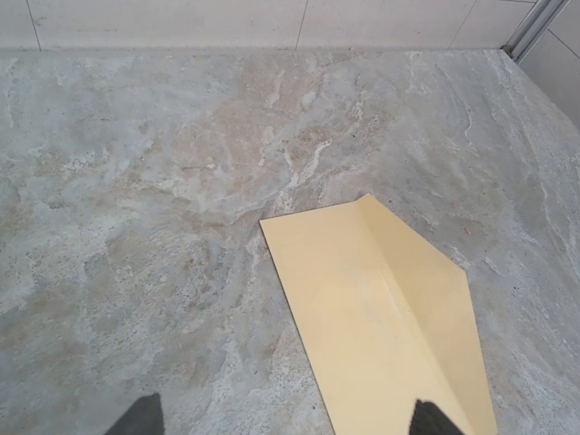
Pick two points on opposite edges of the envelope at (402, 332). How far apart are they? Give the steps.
Real size ≈ 14.8 cm
Endpoints: (311, 365), (473, 308)
Size in pixels = √((473 − 311)² + (365 − 308)²) = 172 px
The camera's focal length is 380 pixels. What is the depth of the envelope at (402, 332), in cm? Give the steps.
Distance from the camera = focal length × real size ÷ size in pixels = 380 × 14.8 ÷ 172 = 32.7 cm
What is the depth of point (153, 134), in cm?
39.4
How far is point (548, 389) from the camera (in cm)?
34.1
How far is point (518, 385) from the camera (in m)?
0.336
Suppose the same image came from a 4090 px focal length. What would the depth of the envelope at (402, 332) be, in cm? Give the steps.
Distance from the camera = focal length × real size ÷ size in pixels = 4090 × 14.8 ÷ 172 = 351.9 cm
